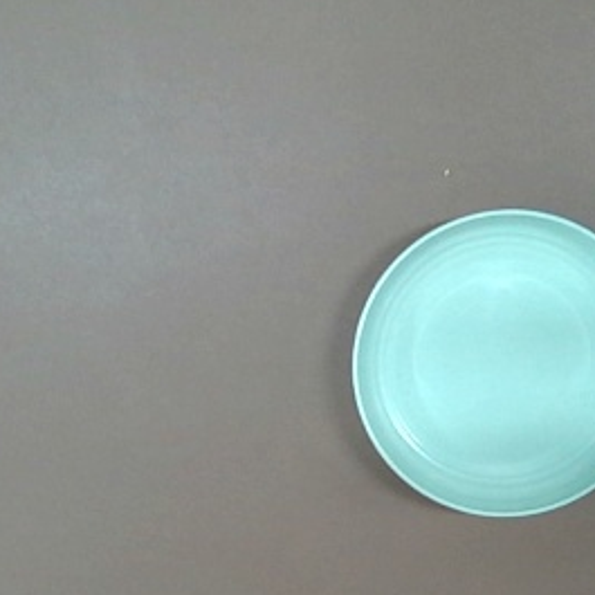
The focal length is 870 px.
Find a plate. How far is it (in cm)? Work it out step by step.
Pixel: (506, 342)
Endpoints: (507, 209), (507, 515)
Size in the image = 515 - 209 = 306 px
Real size ~ 18.2 cm
Depth = focal length * real size / size in the image = 870 * 18.2 / 306 = 51.7 cm
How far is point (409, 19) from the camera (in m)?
0.503
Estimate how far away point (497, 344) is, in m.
0.528
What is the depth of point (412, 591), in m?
0.556
